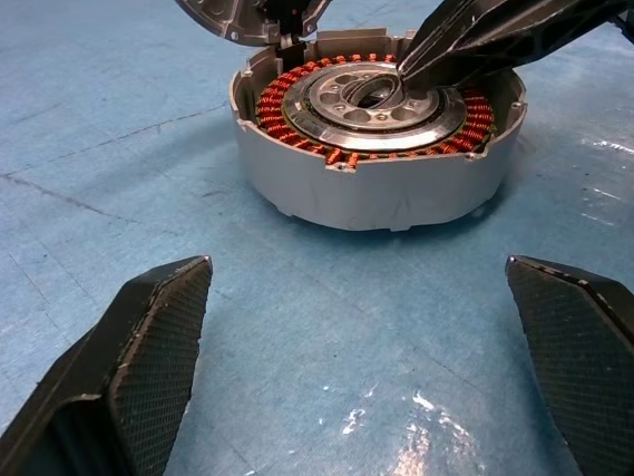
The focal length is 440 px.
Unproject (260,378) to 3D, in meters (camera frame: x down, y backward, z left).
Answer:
(0.032, -0.101, 0.013)

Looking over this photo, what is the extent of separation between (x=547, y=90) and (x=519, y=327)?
0.452 feet

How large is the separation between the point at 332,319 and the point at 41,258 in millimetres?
87

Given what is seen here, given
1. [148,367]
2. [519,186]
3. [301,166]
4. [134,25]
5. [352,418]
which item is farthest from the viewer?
[134,25]

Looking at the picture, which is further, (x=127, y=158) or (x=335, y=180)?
(x=127, y=158)

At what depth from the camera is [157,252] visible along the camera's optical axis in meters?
0.129

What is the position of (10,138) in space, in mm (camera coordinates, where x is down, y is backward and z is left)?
(-40, -175, 122)

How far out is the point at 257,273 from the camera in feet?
0.405

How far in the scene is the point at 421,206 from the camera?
0.396ft

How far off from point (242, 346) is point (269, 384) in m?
0.012

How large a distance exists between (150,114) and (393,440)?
16.1 cm

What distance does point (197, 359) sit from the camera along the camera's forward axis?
10.4cm

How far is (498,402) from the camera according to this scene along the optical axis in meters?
0.096

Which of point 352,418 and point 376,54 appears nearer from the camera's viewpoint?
point 352,418

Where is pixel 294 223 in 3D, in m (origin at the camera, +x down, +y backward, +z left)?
(-0.005, -0.138, 0.007)

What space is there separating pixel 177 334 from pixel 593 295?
0.245ft

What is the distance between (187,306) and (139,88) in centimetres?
15.1

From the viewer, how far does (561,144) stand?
167mm

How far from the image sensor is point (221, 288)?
0.393 ft

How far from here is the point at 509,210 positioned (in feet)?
0.460

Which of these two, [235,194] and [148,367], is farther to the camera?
[235,194]

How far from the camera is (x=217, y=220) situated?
139mm

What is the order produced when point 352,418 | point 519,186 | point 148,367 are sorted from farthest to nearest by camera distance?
1. point 519,186
2. point 352,418
3. point 148,367
